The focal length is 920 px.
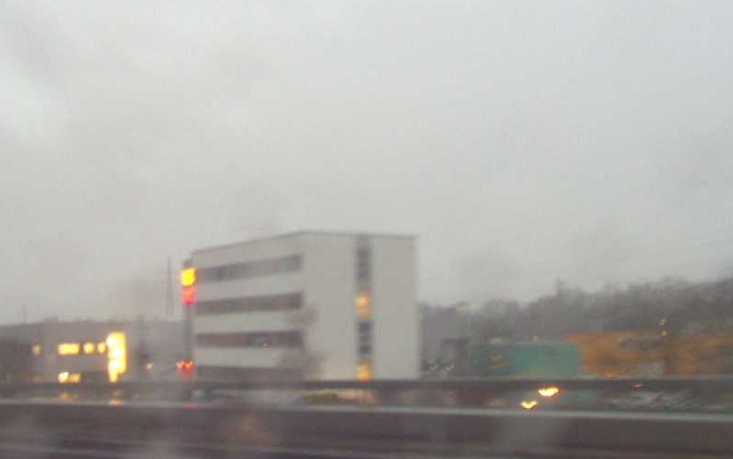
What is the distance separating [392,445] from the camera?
6403mm

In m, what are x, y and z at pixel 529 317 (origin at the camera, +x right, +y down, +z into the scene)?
(0.97, 0.54, 5.87)

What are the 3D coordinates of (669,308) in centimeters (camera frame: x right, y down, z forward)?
(1327, 359, 4378)

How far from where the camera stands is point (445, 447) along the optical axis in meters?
6.05

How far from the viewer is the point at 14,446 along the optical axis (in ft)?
30.1

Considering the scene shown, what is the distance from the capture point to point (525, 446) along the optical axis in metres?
5.82

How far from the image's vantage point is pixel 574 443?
5647mm

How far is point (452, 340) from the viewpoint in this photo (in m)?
6.13

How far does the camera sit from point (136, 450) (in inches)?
327

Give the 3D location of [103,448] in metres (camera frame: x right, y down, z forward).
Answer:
(-2.39, 1.91, 8.00)

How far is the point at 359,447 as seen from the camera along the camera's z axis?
6.55m

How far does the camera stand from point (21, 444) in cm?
937
